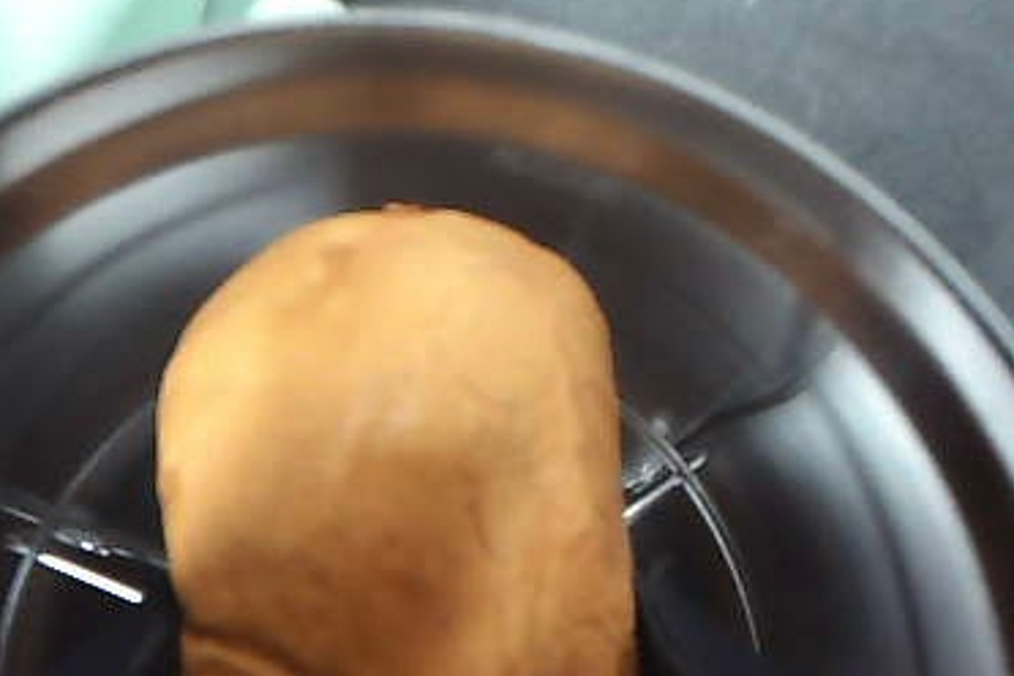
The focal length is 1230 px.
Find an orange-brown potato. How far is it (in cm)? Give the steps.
Location: (391, 404)
Endpoints: (187, 636), (631, 582)
Size in the image = √((631 - 187)² + (636 - 582)²) = 447 px
Real size ≈ 4.2 cm
Distance from the camera = focal length · real size / size in the image = 1230 · 4.2 / 447 = 11.6 cm
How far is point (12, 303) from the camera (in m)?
0.138
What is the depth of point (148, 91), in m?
0.129
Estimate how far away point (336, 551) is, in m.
0.112
